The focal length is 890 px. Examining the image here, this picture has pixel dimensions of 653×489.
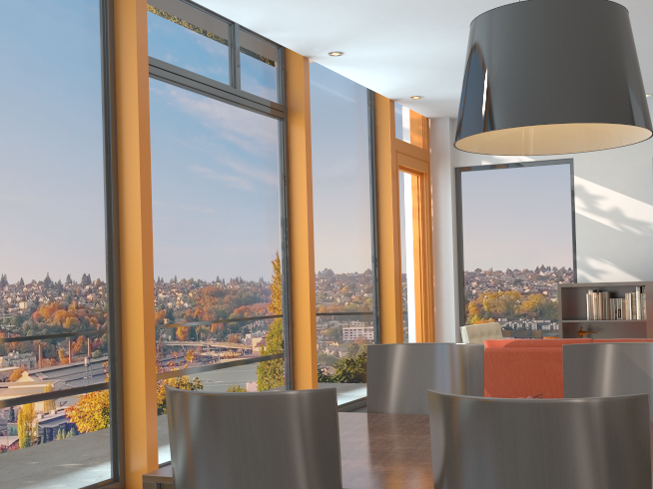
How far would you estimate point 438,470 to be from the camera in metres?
1.91

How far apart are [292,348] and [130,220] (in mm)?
2389

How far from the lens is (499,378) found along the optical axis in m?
5.25

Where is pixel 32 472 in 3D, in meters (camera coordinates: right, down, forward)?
(-1.57, 1.23, 4.83)

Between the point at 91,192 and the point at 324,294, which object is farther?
the point at 324,294

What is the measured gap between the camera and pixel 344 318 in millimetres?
8507

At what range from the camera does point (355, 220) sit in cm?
885

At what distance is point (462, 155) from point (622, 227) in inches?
80.2

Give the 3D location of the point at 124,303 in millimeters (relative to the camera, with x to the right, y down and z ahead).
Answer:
(-1232, 365, 5500)

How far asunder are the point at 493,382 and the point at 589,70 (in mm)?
3271

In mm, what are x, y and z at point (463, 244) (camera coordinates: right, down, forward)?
(1632, 6, 10443)

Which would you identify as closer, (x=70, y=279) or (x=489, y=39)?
(x=489, y=39)

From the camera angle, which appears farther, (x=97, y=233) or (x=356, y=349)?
(x=356, y=349)

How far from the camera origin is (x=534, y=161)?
396 inches

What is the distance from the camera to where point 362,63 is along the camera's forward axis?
307 inches

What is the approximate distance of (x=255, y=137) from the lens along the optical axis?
7134mm

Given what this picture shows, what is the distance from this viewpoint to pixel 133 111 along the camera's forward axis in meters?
5.51

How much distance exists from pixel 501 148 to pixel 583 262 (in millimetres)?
7361

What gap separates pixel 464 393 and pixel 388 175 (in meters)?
6.06

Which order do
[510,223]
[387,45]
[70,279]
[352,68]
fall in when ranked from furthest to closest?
[510,223] → [352,68] → [387,45] → [70,279]

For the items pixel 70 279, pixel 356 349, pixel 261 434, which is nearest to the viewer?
pixel 261 434

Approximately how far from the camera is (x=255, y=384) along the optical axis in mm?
6947

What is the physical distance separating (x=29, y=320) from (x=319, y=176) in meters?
3.75
